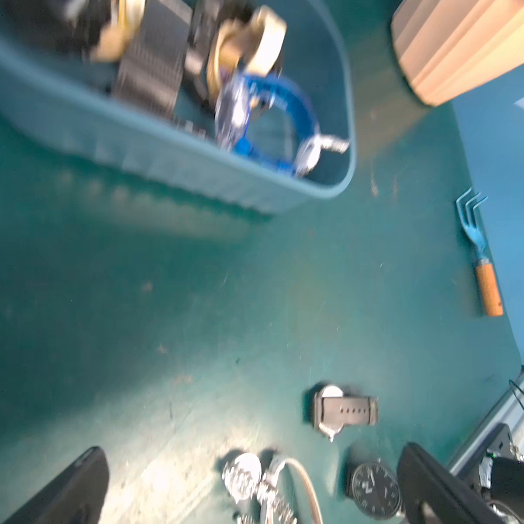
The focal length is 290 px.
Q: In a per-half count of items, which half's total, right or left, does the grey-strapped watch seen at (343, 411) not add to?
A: Left.
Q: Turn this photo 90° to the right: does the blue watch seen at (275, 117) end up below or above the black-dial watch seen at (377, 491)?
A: Above.
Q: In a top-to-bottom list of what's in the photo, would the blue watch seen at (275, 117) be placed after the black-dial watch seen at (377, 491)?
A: No.
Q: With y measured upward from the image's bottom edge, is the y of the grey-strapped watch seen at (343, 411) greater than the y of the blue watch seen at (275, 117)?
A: No.
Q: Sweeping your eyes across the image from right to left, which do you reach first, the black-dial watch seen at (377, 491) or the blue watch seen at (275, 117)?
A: The black-dial watch.
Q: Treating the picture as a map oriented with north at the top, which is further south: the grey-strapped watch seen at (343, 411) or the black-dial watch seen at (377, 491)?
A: The black-dial watch.
